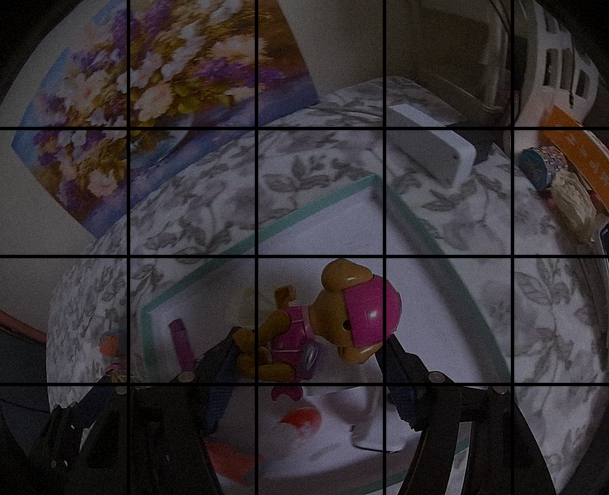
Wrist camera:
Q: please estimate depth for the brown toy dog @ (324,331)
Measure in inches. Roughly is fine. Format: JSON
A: {"result_in": 4}
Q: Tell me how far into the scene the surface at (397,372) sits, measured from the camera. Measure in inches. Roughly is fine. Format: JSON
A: {"result_in": 3}
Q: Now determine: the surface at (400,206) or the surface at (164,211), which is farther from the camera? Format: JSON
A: {"result": "surface at (164,211)"}
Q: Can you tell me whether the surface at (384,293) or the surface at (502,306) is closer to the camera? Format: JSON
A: {"result": "surface at (384,293)"}
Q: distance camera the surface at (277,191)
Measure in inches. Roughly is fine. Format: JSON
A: {"result_in": 10}
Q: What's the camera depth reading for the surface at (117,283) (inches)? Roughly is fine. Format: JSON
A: {"result_in": 12}
